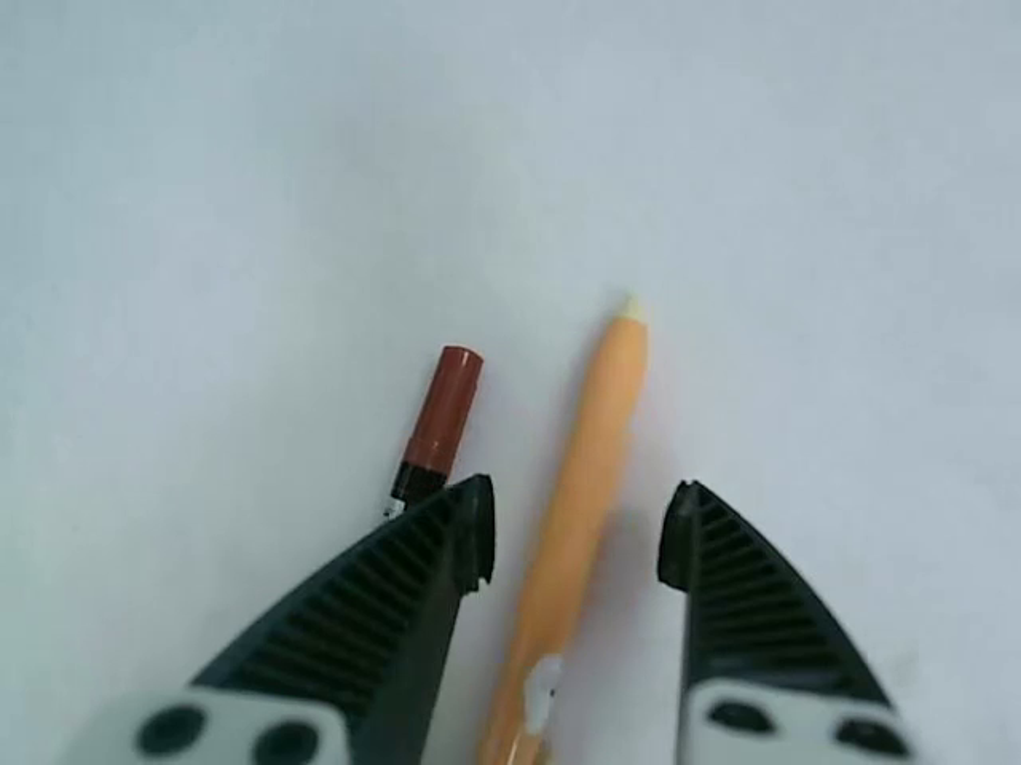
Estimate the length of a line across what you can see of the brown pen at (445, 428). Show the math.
True size ≈ 1.0 cm
Edges: (416, 419), (462, 434)
Apparent size = sqrt((462 - 416)^2 + (434 - 419)^2) = 48 px
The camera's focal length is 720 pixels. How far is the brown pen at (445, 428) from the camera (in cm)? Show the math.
Distance from the camera = focal length * true size / apparent size = 720 * 1.0 / 48 = 15.0 cm
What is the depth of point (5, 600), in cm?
17.8
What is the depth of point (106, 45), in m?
0.212
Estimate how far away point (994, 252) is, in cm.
14.6
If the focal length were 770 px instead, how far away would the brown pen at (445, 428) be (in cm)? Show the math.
Distance from the camera = focal length * true size / apparent size = 770 * 1.0 / 48 = 16.0 cm
